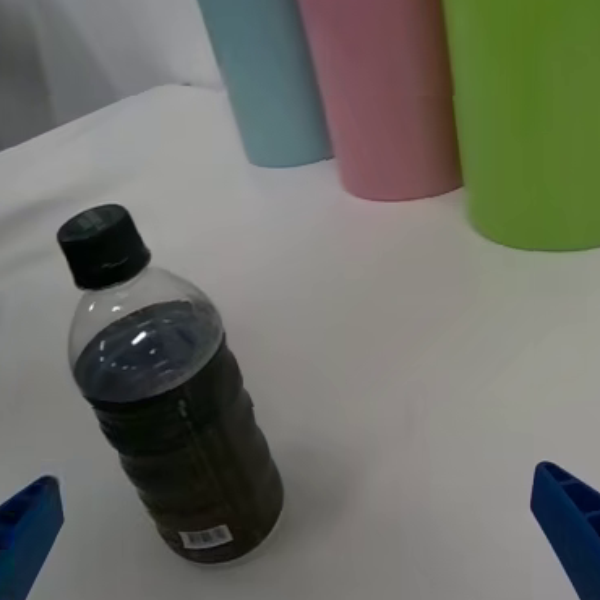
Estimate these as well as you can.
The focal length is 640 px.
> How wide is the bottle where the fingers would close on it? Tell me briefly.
6.2 cm wide.
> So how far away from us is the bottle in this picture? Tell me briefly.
Somewhere near 25.8 cm.
